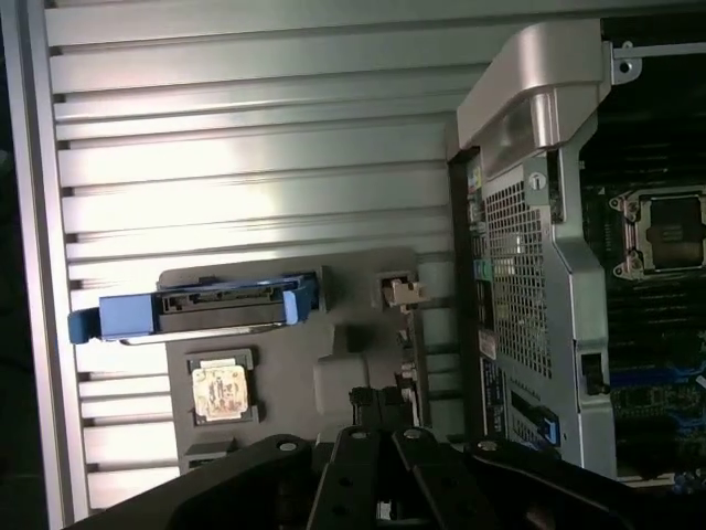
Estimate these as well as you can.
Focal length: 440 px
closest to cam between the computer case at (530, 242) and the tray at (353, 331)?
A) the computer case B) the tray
A)
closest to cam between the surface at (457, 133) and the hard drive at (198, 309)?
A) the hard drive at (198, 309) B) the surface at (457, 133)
A)
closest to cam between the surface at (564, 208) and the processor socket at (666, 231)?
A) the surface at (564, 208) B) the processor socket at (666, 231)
A)
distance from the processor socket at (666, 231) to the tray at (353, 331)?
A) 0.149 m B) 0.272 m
B)
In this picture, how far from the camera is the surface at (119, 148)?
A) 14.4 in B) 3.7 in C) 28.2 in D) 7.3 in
A)
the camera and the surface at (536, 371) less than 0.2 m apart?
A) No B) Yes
A)
